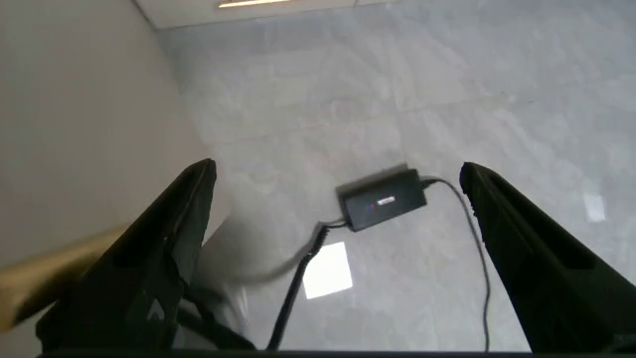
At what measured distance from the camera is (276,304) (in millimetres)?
793

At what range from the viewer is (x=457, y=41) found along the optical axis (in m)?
0.86

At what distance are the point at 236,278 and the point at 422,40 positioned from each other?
0.76m

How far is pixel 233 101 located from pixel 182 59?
0.15 metres

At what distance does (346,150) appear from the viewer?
81.3 cm

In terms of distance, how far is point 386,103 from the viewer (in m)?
0.83

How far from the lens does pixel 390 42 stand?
82.3cm

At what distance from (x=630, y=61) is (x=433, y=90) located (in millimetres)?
646

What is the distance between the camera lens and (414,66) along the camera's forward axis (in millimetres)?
839

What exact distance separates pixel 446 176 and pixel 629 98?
0.64 metres

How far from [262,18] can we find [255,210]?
1.488 ft

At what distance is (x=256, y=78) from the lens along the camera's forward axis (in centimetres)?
77.0

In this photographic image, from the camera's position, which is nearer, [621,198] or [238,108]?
[238,108]

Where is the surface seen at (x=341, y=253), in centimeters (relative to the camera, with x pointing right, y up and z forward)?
(6.2, -18.8, 80.8)

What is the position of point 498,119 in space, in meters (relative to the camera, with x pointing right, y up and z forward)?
(0.500, 0.159, 0.886)

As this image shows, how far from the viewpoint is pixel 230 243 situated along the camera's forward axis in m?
0.77

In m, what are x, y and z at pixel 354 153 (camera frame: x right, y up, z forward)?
(0.095, 0.061, 0.817)

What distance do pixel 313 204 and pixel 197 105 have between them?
0.36 metres

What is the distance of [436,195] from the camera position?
0.85 m
